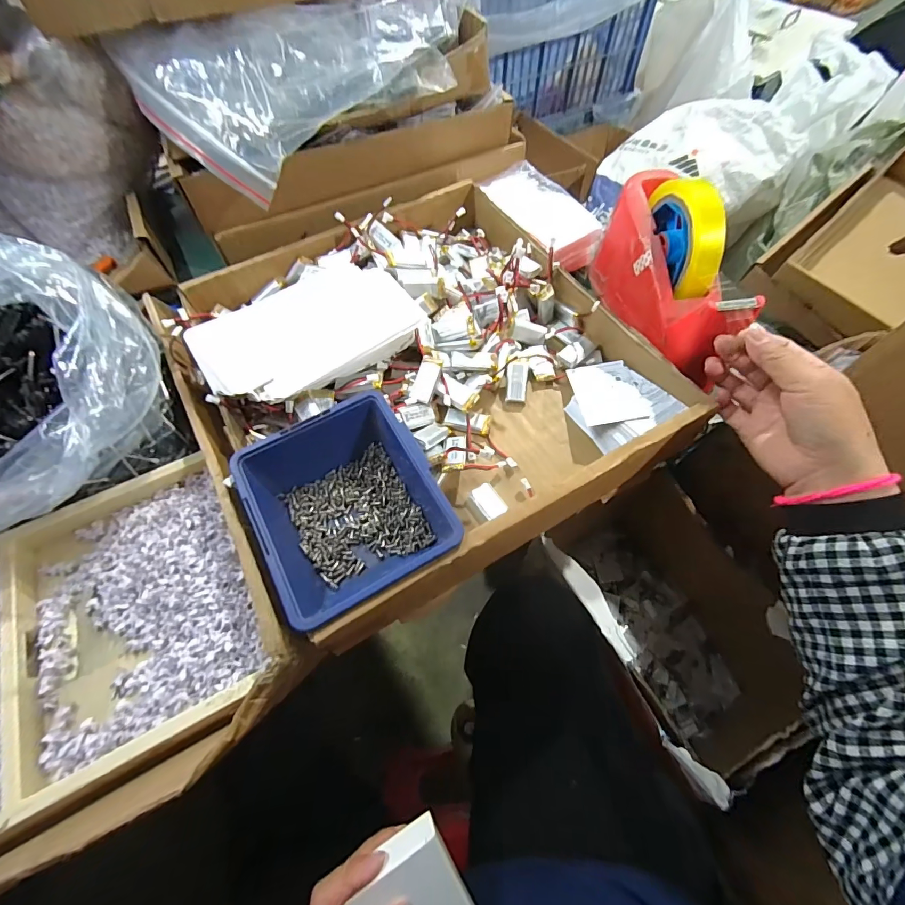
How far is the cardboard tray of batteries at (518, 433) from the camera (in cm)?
38.1
